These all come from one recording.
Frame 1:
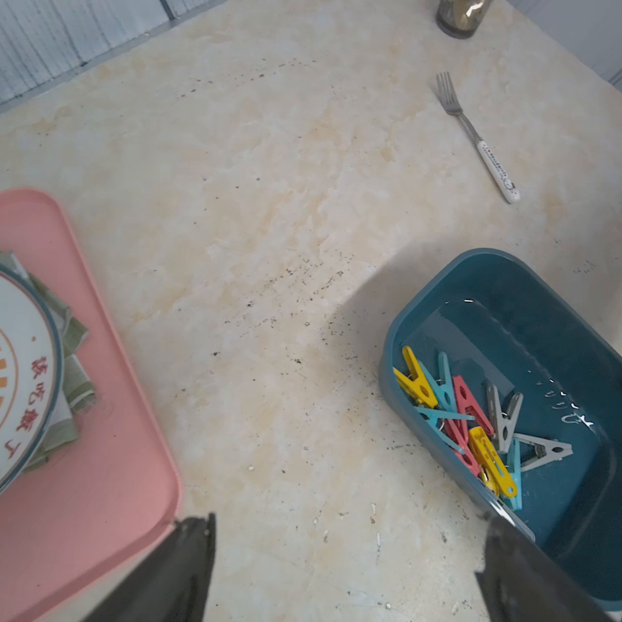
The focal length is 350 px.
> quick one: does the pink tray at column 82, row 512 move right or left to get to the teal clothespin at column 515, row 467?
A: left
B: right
B
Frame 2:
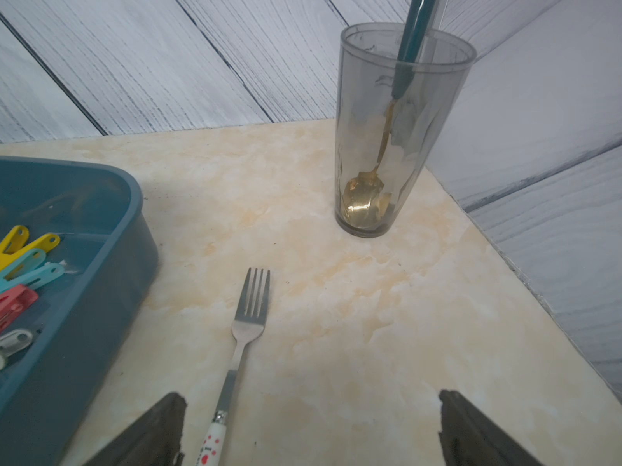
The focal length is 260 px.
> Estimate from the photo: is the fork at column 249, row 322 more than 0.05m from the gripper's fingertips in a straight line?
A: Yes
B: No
A
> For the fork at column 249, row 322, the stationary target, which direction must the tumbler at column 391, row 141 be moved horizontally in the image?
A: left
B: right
A
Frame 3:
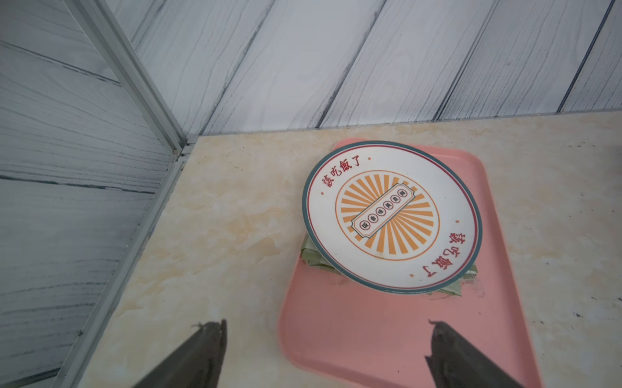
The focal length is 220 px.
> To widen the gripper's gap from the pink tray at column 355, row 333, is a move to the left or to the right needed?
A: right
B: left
B
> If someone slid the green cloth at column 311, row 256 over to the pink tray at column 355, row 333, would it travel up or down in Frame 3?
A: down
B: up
A
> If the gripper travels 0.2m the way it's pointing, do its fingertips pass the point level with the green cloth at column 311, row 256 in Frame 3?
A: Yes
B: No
A
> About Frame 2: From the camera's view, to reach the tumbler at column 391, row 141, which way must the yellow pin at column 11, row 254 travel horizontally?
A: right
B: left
A
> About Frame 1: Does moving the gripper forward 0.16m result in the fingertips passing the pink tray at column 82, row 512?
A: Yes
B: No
A
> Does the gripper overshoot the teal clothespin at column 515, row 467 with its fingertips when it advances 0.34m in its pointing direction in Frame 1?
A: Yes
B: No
A
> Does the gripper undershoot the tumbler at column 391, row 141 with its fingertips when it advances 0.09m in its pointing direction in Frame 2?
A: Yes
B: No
A
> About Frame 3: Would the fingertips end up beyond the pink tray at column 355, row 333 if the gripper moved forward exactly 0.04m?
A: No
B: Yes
A
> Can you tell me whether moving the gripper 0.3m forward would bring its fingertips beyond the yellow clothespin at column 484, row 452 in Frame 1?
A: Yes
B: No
A
